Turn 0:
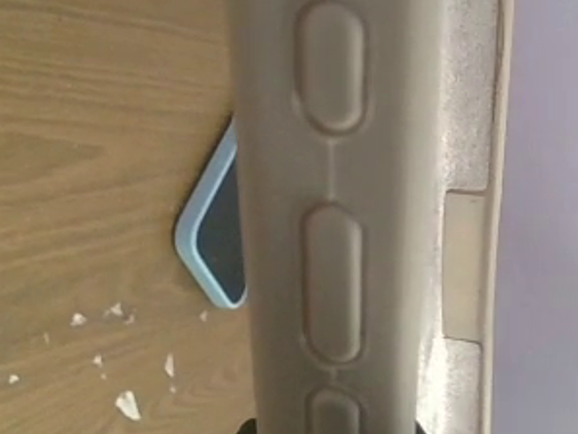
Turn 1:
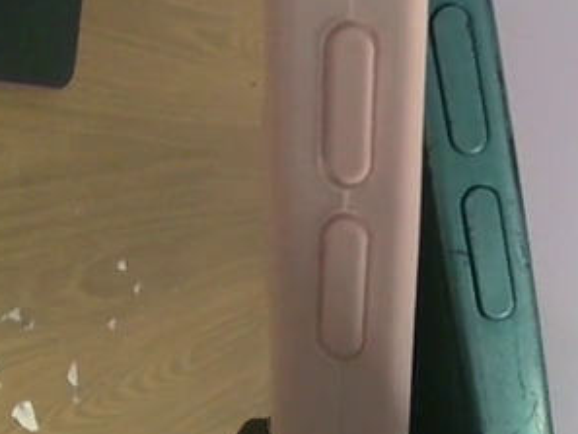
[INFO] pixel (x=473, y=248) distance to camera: 0.070 m
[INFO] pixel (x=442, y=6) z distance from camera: 0.069 m
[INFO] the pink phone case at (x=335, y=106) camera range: 0.055 m
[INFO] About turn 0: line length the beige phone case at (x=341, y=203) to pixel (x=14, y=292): 0.274 m
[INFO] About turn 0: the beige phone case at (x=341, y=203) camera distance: 0.049 m
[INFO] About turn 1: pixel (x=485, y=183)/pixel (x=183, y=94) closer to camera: Pixel (x=485, y=183)
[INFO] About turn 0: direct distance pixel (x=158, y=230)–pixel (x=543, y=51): 0.486 m
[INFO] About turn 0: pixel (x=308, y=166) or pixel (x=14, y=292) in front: Pixel (x=308, y=166)
